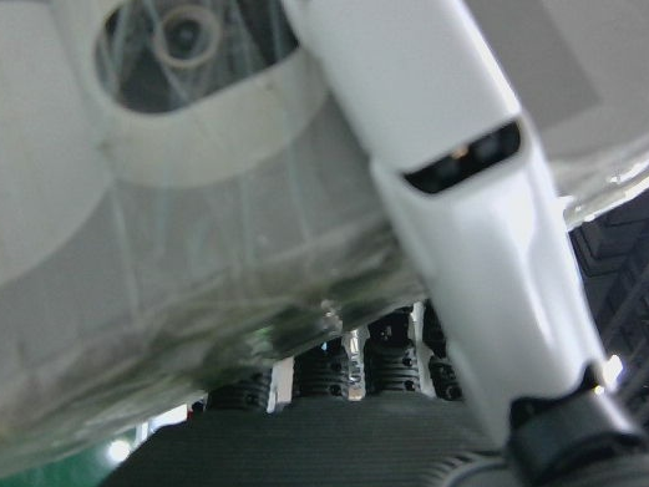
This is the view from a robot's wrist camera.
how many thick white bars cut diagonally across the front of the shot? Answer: there's one thick white bar.
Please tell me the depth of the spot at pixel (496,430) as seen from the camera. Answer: Roughly 82 mm.
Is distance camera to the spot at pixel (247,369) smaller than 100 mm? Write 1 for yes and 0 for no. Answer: 0
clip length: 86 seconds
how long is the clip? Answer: the clip is 86 seconds long.
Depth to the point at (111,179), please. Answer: Roughly 95 mm.
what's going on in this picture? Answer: it's a blurry close-up of a white, rounded bar in front of something pale wrapped in clear plastic, with dark ridged parts underneath.
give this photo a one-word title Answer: closeup
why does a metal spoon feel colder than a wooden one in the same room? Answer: metal conducts heat away from your hand faster than wood does.
